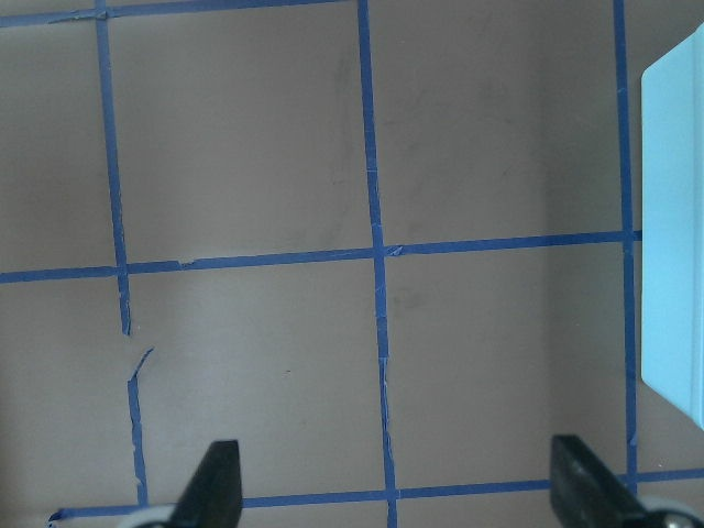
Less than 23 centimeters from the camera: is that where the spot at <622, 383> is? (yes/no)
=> No
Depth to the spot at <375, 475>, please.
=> 50.2 centimeters
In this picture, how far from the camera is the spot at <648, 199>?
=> 46.8 centimeters
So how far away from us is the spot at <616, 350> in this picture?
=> 49.2 centimeters
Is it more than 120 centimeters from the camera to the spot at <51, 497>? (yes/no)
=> No
